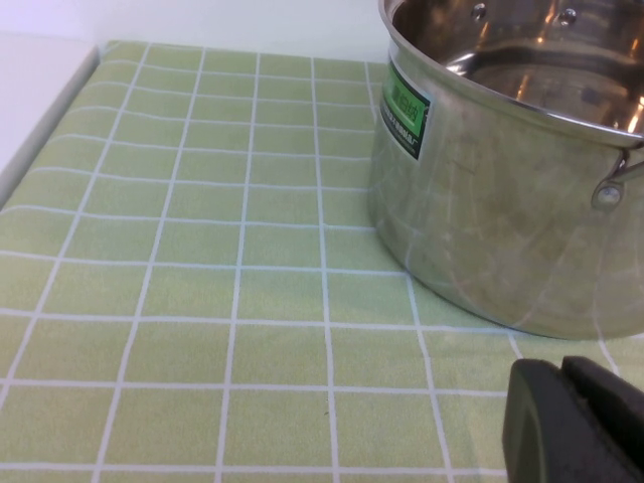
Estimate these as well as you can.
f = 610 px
Estimate the camera's range to pixel x=508, y=350. 34.2 cm.
Depth of the pot at x=514, y=171 from the viewer? 27.5 cm.
Which of pixel x=575, y=143 and pixel x=499, y=422 is the camera farther from? Pixel x=499, y=422.
Between pixel x=508, y=350 and the pot at x=514, y=171, how far is it? 11.5 cm.
